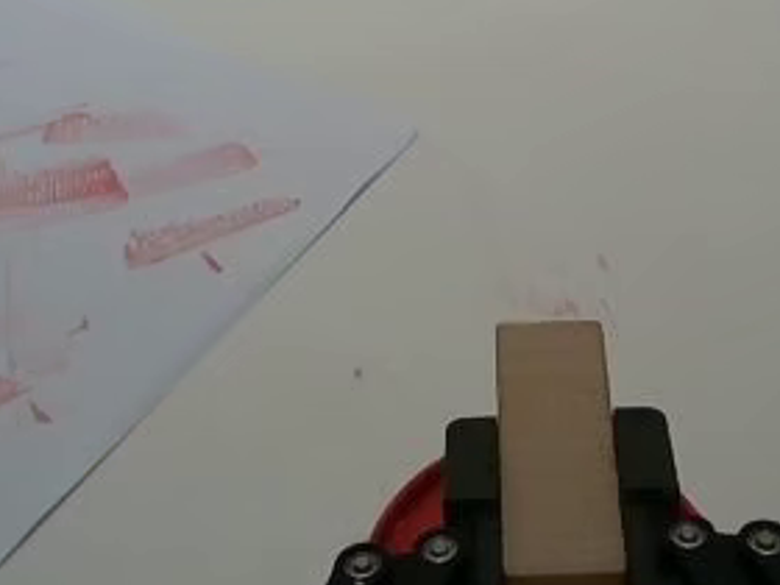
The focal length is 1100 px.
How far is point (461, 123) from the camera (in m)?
0.305
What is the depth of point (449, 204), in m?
0.282
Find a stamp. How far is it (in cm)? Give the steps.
Position in the image: (558, 405)
Edges: (499, 493), (615, 489)
Size in the image = √((615 − 499)² + (493 − 489)²) = 116 px
True size ≈ 1.6 cm
Depth = focal length × true size ÷ size in the image = 1100 × 1.6 ÷ 116 = 15.2 cm
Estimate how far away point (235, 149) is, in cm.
28.8
